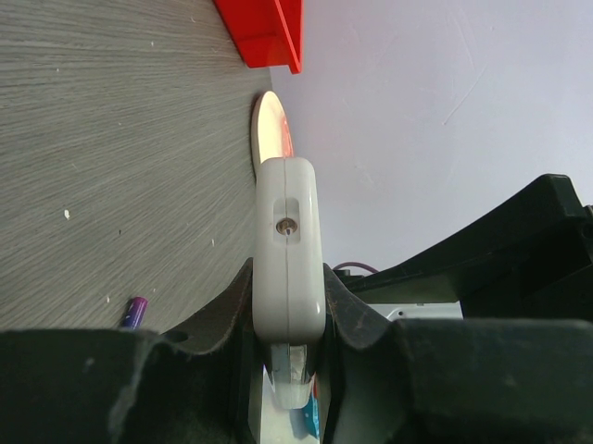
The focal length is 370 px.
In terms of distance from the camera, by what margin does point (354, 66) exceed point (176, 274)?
approx. 347 mm

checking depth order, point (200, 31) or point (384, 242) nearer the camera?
point (200, 31)

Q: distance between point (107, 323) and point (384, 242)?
approx. 632 mm

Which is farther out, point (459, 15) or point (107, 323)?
point (459, 15)

